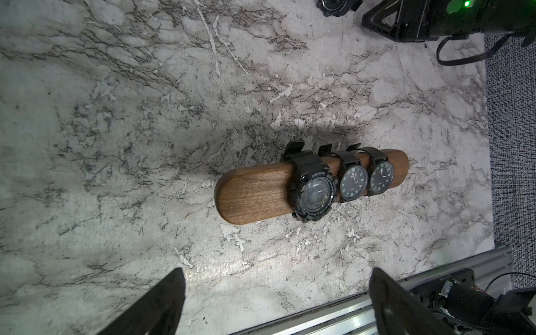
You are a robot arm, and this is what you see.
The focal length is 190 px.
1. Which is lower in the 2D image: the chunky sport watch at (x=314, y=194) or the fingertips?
The fingertips.
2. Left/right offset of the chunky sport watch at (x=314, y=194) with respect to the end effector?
0.040 m to the right.
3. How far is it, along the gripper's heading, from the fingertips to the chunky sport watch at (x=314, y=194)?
Roughly 0.090 m.
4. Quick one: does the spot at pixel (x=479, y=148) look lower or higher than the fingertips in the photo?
Higher.
